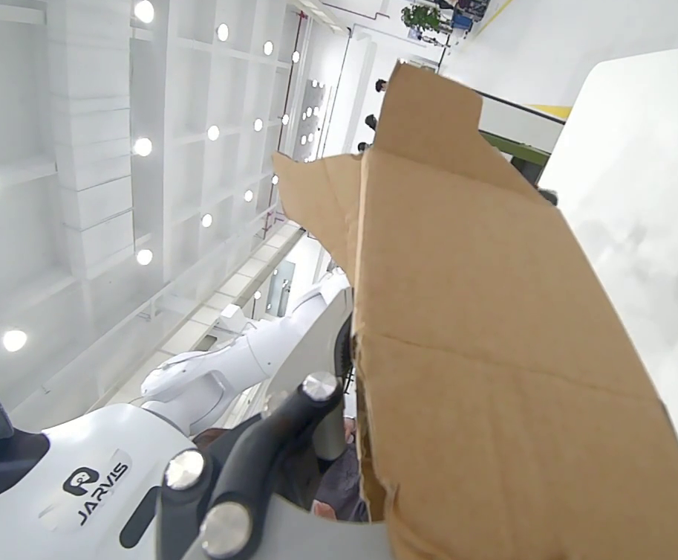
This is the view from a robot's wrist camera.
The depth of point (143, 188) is 522 centimetres.
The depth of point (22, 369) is 423 centimetres.
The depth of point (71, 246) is 451 centimetres.
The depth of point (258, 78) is 661 centimetres.
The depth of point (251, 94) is 659 centimetres.
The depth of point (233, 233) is 729 centimetres.
